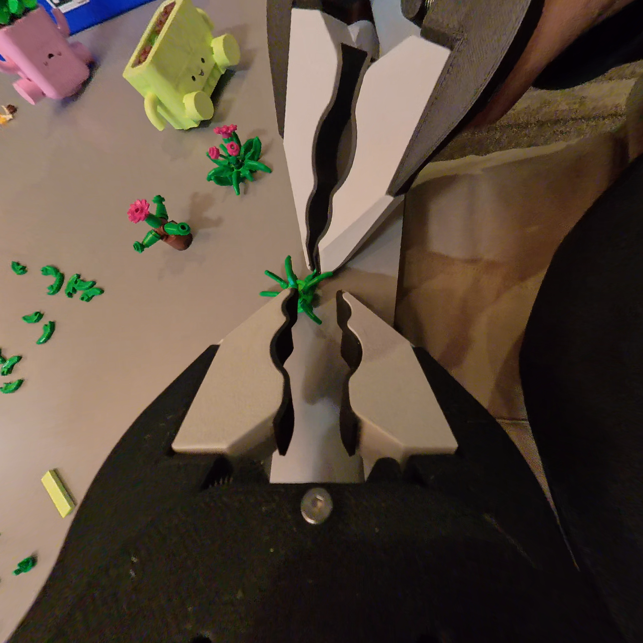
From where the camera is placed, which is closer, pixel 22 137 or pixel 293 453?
pixel 293 453

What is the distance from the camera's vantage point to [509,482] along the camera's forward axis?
0.057 metres

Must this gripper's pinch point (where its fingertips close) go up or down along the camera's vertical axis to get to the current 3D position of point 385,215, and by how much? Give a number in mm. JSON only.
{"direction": "up", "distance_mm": 31}

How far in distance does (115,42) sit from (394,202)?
36.3 centimetres

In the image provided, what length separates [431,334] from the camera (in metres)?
0.184

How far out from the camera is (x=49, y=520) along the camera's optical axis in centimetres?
17.3

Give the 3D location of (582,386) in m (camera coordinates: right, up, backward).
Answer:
(0.086, -0.021, -0.089)

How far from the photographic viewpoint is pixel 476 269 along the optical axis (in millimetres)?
183

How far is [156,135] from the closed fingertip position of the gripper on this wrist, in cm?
20.8

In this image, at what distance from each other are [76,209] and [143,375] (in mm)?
169

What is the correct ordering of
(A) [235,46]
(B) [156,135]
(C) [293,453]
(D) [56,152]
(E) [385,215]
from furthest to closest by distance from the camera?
1. (D) [56,152]
2. (B) [156,135]
3. (A) [235,46]
4. (C) [293,453]
5. (E) [385,215]

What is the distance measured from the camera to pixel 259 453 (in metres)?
0.068

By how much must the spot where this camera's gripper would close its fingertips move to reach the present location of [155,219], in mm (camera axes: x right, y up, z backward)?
(-103, 49, -14)

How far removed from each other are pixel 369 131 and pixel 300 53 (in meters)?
0.040

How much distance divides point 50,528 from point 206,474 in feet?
0.692

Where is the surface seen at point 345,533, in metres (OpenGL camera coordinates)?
(0.004, -0.037, -0.047)

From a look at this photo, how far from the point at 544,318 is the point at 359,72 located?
11.8 cm

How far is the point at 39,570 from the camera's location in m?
0.168

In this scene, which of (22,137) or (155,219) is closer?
(155,219)

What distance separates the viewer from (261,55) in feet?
0.696

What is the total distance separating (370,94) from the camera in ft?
0.298

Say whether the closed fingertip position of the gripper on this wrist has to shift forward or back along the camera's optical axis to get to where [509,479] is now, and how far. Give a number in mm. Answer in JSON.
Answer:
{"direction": "back", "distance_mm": 95}

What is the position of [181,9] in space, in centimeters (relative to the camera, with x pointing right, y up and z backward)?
(-9.1, 20.2, -17.5)

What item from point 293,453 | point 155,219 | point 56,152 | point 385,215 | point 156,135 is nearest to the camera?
point 385,215

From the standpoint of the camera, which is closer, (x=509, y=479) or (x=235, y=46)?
(x=509, y=479)

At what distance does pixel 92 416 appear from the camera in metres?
0.182

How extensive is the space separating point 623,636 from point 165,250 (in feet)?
0.921
